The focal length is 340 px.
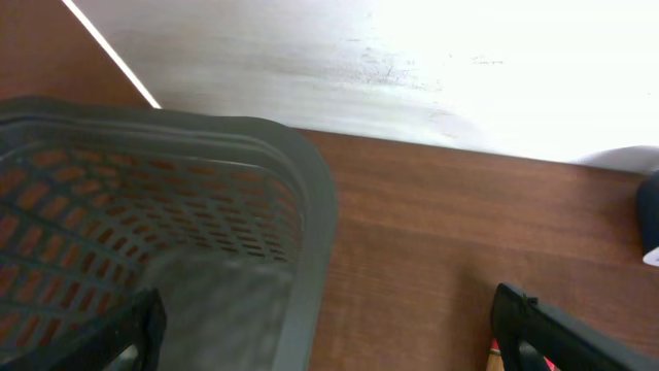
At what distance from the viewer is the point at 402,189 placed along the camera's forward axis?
511mm

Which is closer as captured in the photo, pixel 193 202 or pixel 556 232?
pixel 193 202

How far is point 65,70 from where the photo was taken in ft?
1.492

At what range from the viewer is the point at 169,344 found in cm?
40.1

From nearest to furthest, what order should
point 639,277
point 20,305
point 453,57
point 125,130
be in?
point 125,130 < point 20,305 < point 453,57 < point 639,277

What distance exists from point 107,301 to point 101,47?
1.214 feet

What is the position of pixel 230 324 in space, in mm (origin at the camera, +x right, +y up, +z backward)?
(-123, -168, -407)

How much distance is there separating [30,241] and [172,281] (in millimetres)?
168

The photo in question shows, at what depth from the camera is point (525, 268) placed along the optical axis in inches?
17.38

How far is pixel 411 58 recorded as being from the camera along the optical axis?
40.8 centimetres

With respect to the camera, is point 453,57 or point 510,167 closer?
point 453,57

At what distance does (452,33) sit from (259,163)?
0.888 feet

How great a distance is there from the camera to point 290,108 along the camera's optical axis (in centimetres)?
54.5

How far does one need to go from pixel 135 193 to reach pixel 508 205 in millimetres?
479

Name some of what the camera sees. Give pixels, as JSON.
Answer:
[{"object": "grey basket", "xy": [299, 237]}]

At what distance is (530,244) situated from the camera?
0.456m

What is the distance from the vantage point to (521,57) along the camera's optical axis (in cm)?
37.1

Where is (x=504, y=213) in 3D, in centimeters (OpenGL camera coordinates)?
(25.0, -3.9, -48.0)
